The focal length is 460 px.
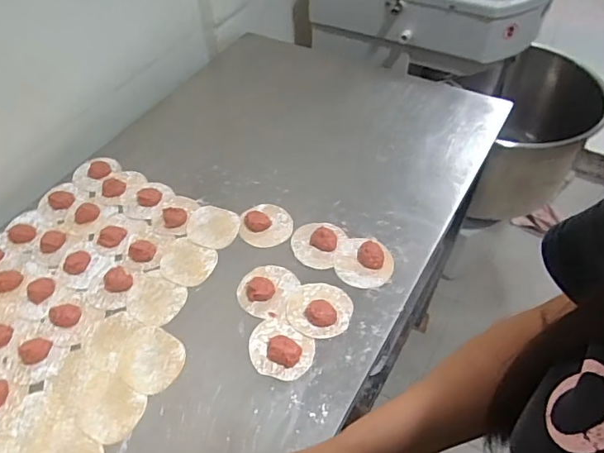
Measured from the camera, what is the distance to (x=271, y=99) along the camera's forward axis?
93.8 cm

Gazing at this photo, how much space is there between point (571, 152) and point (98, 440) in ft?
3.812

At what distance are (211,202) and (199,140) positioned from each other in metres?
0.182

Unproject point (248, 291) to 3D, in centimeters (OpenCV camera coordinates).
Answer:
(-7.3, 8.7, 61.7)

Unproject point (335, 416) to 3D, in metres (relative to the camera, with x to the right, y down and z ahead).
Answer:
(0.037, 0.214, 0.526)

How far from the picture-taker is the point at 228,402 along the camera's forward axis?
535mm

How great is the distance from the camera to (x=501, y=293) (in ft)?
5.138

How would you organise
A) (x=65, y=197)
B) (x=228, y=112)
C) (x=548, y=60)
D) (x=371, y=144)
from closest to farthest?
(x=65, y=197)
(x=371, y=144)
(x=228, y=112)
(x=548, y=60)

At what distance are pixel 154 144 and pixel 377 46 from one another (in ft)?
1.959

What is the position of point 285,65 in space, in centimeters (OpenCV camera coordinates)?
(-3.6, -33.8, 97.1)

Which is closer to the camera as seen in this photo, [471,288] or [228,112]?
[228,112]

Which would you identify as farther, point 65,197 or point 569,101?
point 569,101

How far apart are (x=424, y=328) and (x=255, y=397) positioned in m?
1.047

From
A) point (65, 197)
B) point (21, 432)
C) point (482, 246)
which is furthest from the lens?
point (482, 246)

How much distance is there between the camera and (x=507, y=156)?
3.659 ft

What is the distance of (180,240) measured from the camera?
680 mm

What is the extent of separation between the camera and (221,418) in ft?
1.718

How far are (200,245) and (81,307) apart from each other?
184 mm

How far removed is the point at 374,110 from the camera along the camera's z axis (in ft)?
2.921

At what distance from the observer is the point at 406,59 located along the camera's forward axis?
1.108 m

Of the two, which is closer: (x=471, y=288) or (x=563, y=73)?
(x=563, y=73)

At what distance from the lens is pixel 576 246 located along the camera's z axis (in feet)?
0.999

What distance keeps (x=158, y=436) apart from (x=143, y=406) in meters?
0.040
